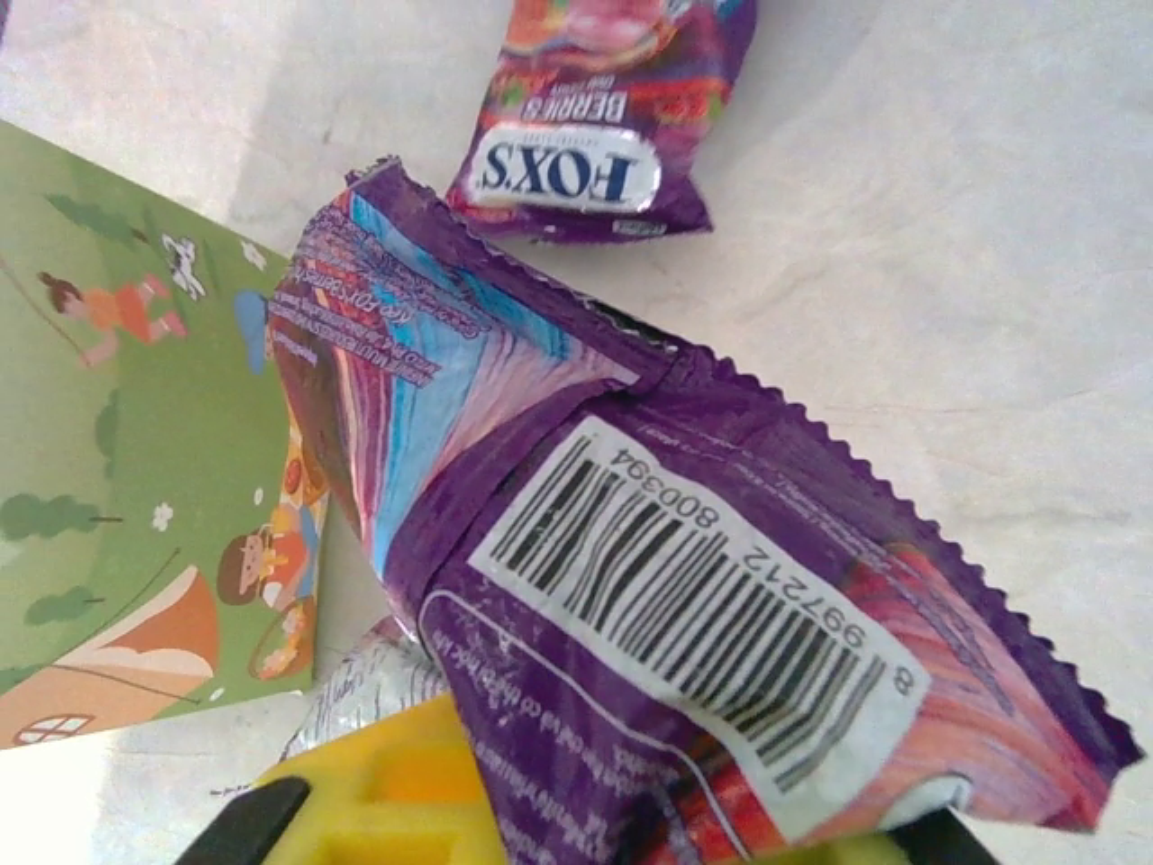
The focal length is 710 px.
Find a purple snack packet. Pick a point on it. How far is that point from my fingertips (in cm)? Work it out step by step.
Where the fingertips would meet: at (579, 701), depth ≈ 9.3 cm
Purple snack packet: at (685, 595), depth ≈ 6.0 cm
Ahead = object depth − fingertip depth = 6.0 − 9.3 = -3.3 cm
Right of the fingertips ≈ 0.9 cm
Down from the fingertips ≈ -2.1 cm
Distance = √(ahead² + right² + down²) = √((-3.3)² + 0.9² + (-2.1)²) = 4.0 cm
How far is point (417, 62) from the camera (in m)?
0.375
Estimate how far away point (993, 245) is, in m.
0.268
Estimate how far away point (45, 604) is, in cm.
19.5
